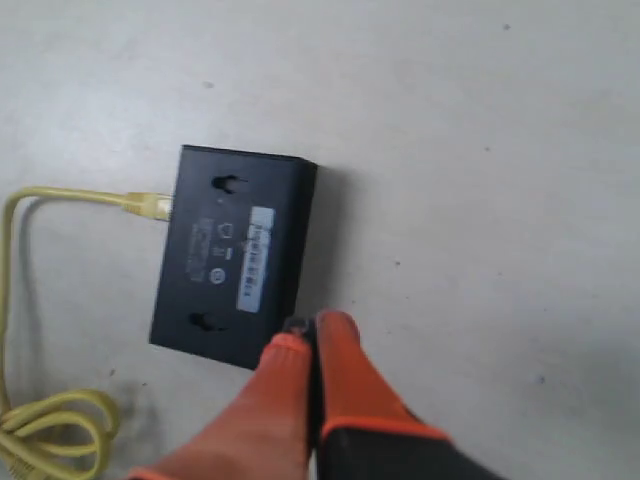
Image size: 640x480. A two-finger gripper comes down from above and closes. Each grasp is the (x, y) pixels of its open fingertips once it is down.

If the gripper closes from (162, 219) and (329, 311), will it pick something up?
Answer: Yes

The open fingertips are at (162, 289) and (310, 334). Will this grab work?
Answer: Yes

